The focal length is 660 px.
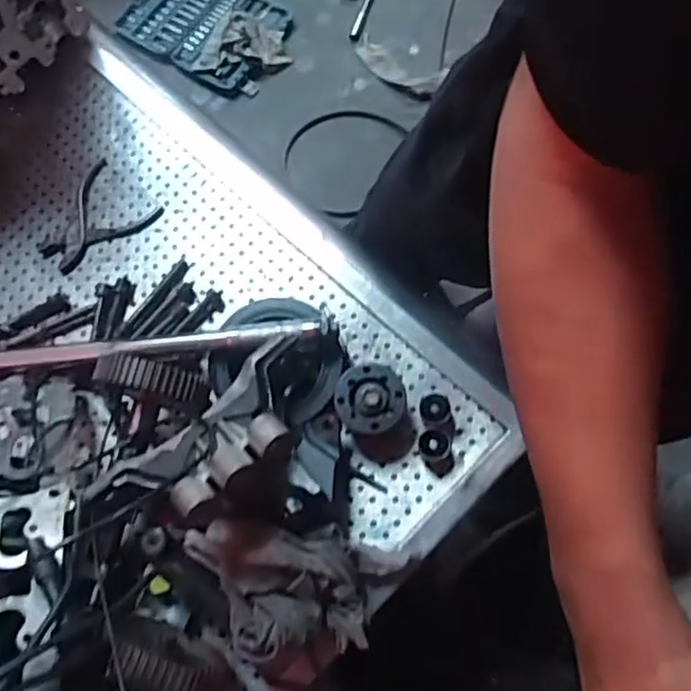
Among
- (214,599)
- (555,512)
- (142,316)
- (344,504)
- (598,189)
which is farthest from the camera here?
(142,316)

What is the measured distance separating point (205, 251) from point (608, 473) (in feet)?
1.898

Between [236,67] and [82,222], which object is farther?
[236,67]

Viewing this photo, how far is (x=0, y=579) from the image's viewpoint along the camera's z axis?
539mm

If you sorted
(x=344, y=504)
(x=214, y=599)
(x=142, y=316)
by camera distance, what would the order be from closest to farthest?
(x=214, y=599), (x=344, y=504), (x=142, y=316)

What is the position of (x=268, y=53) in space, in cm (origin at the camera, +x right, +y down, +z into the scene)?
(-20.1, -73.6, 165.3)

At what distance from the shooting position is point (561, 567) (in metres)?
0.339

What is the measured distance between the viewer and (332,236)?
0.766 m

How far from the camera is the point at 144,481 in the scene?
59.4 cm

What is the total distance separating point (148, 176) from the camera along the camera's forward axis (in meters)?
0.804

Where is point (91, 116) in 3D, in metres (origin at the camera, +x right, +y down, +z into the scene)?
(-0.329, -0.295, 0.834)

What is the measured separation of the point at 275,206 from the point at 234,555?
0.409 m

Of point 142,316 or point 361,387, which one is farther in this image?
point 142,316

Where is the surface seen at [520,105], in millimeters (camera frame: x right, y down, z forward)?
(75, -105, 291)

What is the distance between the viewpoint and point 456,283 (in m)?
0.767

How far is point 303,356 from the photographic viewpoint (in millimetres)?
672

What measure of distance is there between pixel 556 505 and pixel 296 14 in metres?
1.658

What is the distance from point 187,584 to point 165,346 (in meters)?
0.239

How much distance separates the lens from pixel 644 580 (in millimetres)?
291

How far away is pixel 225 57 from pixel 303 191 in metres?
0.431

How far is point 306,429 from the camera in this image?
0.658 meters

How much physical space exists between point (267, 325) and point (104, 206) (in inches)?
11.31

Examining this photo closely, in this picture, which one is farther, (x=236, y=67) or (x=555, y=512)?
(x=236, y=67)
